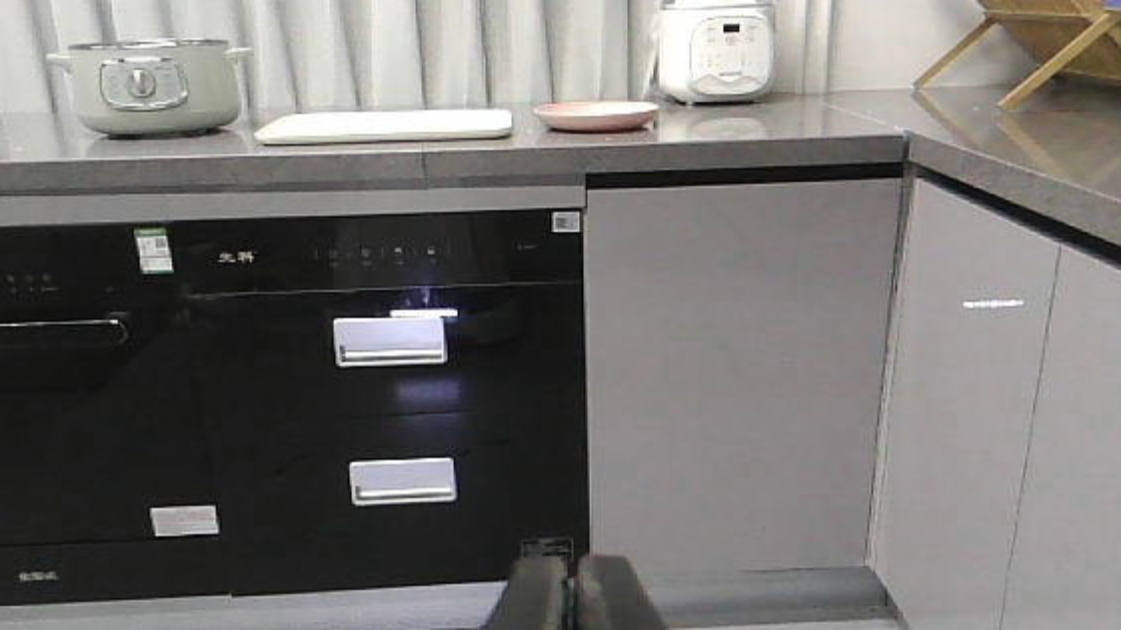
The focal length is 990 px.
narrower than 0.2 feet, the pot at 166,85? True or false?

false

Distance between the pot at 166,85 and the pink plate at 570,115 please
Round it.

2 feet

